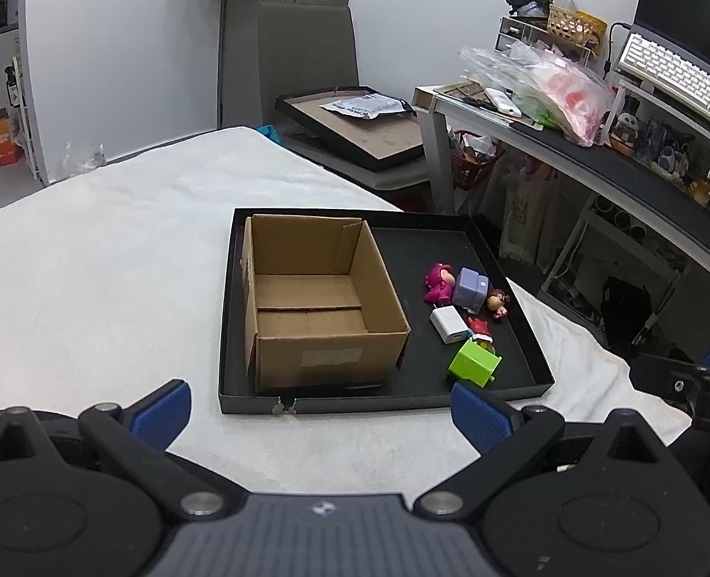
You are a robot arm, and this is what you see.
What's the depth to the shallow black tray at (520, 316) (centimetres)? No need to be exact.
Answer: Approximately 57 centimetres
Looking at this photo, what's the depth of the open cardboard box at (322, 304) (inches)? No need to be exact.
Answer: Approximately 21 inches
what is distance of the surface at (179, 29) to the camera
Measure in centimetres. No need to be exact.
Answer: Approximately 142 centimetres
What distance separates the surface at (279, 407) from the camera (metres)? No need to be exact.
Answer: Approximately 0.41 metres
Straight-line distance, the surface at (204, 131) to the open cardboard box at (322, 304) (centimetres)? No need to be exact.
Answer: Approximately 170 centimetres
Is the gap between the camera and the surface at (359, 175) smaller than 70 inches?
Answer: Yes
